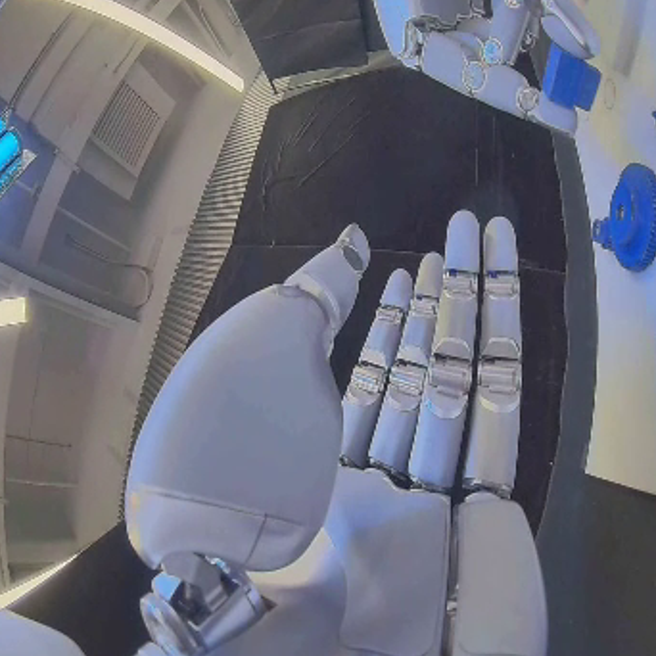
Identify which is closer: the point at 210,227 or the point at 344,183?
the point at 344,183

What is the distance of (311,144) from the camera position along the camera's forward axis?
1076mm

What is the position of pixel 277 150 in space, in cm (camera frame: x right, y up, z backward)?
(-25.6, 73.4, -119.8)

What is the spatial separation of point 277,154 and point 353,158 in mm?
474

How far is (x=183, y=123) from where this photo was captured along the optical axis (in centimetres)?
165.9

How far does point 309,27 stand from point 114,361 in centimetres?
201.5

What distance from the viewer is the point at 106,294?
4.597 ft

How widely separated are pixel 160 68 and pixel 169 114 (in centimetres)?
32.9

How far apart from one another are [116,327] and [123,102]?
130.6 cm

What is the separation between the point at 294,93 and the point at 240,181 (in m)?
0.526

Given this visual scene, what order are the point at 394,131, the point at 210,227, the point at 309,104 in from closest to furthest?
the point at 394,131, the point at 309,104, the point at 210,227

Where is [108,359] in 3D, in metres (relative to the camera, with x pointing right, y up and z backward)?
(-1.513, -0.188, -1.396)

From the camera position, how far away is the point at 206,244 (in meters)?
1.391

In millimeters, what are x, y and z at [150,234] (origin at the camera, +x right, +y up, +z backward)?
(-1281, 537, -1559)

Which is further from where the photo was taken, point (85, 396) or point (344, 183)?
point (85, 396)

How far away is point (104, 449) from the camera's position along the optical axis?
1326 mm

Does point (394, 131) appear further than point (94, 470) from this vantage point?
No

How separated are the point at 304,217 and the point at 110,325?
4.971ft

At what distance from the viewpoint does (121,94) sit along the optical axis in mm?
1169

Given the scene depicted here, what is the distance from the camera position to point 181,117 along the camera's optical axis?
1.650 metres

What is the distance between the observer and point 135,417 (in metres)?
1.422

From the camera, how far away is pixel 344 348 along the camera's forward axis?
767 millimetres

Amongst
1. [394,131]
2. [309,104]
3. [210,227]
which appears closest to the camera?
[394,131]
